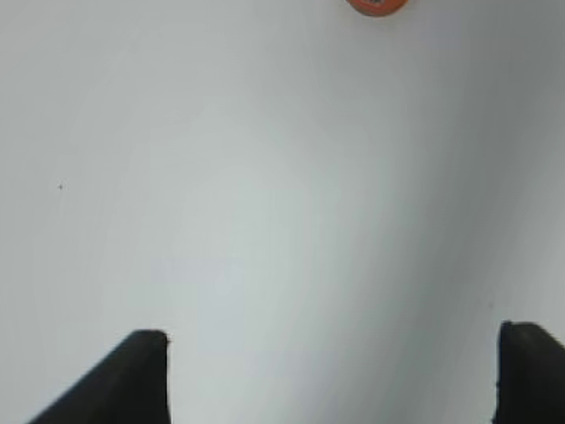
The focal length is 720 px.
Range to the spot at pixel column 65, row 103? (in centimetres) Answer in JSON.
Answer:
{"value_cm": 30.3}
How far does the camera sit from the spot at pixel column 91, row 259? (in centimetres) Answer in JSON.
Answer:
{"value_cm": 31.8}
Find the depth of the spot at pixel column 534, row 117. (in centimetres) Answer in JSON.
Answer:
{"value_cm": 28.4}
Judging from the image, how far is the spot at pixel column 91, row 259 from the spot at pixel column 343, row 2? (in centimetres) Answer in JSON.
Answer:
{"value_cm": 15.2}
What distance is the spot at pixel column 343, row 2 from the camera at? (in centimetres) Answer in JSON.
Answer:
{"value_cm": 28.1}
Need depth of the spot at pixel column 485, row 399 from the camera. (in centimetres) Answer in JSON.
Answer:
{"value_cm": 31.5}
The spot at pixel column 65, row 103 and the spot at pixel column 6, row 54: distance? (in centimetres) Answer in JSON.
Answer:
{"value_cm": 2.9}
